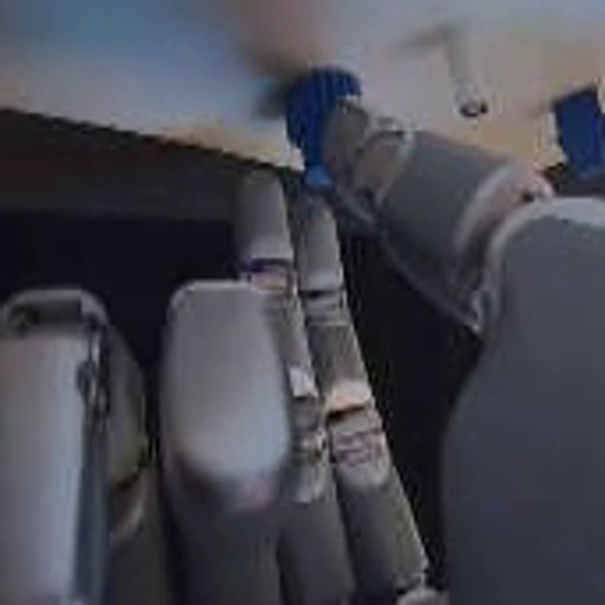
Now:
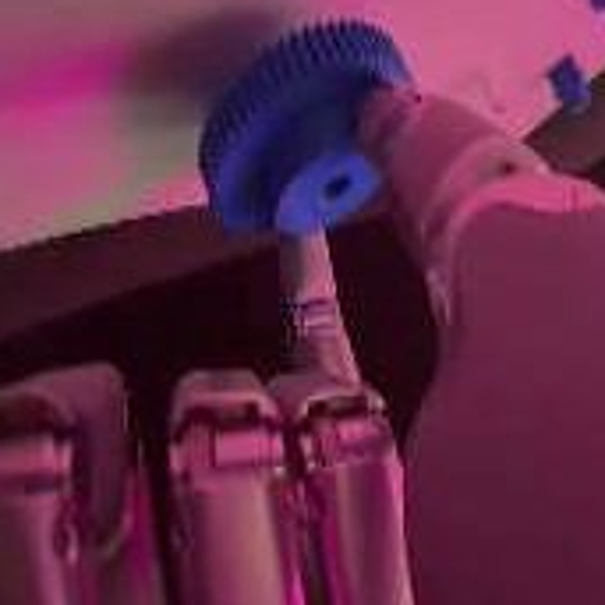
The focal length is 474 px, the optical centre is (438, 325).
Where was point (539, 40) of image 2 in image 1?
[569, 31]
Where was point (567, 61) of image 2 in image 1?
[588, 98]
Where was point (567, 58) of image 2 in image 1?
[587, 94]
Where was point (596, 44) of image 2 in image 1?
out of view
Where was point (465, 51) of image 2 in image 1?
out of view
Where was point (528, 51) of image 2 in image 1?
[547, 43]
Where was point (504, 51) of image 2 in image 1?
[511, 16]
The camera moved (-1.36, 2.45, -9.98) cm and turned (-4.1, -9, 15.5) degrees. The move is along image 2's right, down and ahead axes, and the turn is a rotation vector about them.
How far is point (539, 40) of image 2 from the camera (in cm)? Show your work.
In image 1: (569, 31)
Lens distortion: too large to triangulate
Depth ≈ 21.3 cm
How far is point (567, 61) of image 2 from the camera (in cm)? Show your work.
In image 1: (588, 98)
Lens distortion: too large to triangulate
Depth ≈ 24.9 cm
